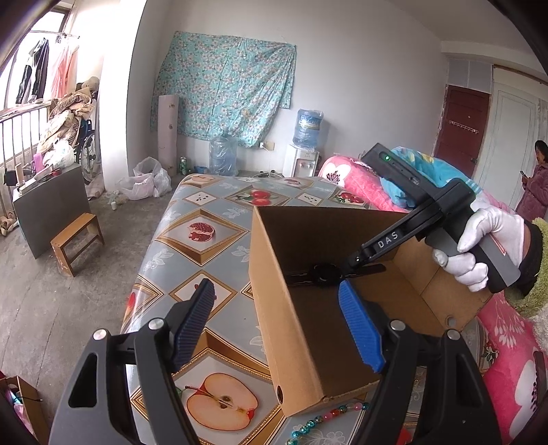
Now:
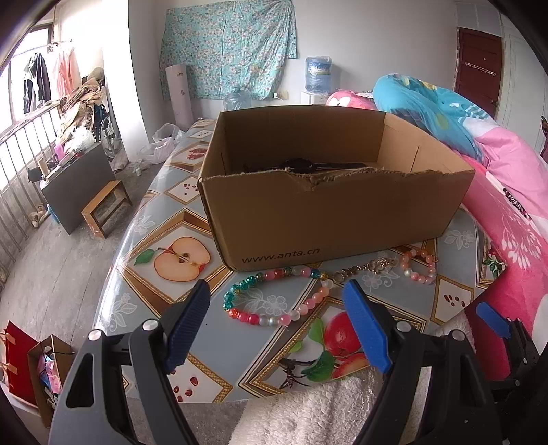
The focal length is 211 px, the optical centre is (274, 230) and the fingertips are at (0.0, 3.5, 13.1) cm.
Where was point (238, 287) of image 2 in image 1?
[301, 434]
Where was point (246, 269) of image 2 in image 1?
[305, 414]
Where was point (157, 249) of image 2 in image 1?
[185, 387]
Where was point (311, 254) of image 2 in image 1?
[359, 390]
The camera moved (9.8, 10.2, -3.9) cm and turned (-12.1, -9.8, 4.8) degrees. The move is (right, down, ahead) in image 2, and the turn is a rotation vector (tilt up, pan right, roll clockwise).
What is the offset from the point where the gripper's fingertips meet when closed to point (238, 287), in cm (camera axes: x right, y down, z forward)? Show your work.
Same point in image 1: (301, 434)
Lens distortion: too large to triangulate
Depth ≈ 19.3 cm
Right of the camera ≈ -3.4 cm
Down from the camera ≈ 5.4 cm
From the fingertips = (right, down, depth) − fingertips = (-3.4, 5.4, 19.3) − (0.0, 3.5, 13.1) = (-3.4, 1.9, 6.2) cm
Between the fingers? no
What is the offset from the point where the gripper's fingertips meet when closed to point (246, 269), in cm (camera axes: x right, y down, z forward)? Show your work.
Same point in image 1: (305, 414)
Lens distortion: too large to triangulate
Depth ≈ 20.8 cm
Right of the camera = (x − centre x) × depth ÷ focal length = (246 − 274) × 20.8 ÷ 211 = -2.8 cm
Down from the camera = (y − centre y) × depth ÷ focal length = (269 − 230) × 20.8 ÷ 211 = 3.8 cm
From the fingertips = (right, down, depth) − fingertips = (-2.8, 3.8, 20.8) − (0.0, 3.5, 13.1) = (-2.8, 0.3, 7.7) cm
Between the fingers? no
